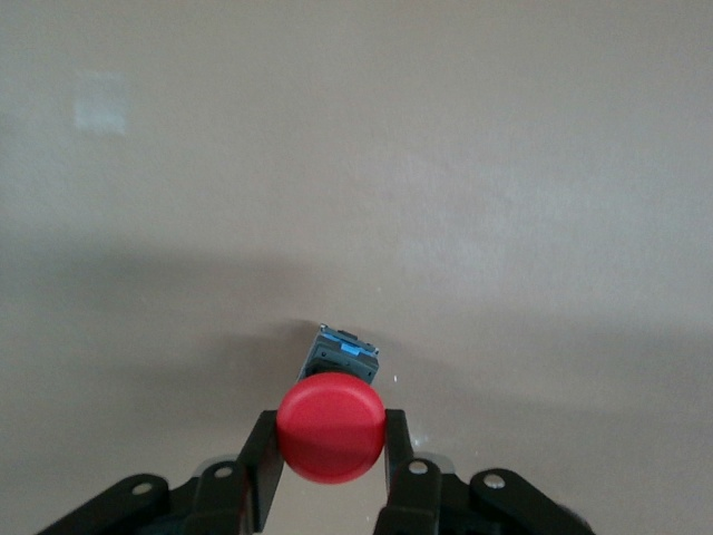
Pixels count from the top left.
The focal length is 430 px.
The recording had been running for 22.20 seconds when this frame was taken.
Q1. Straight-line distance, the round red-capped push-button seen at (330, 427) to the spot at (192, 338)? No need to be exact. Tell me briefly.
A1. Estimated: 0.11 m.

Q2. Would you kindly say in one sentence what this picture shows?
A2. A black two-fingered gripper has a smooth, round red object between its fingertips, with a small blue and dark grey object just beyond it, over a plain beige-grey surface.

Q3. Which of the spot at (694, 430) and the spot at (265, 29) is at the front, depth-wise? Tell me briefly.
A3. That would be the spot at (265, 29).

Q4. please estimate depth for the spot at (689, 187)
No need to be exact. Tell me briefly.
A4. That's 0.24 m.

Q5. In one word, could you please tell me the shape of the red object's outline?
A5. Round

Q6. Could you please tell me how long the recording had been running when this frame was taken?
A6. 22.20 seconds

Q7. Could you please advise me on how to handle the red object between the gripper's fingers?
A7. Please hold it gently but firmly by its sides so that it doesn't slip.

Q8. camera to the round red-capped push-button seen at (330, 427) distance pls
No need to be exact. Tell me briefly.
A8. Around 0.15 m.

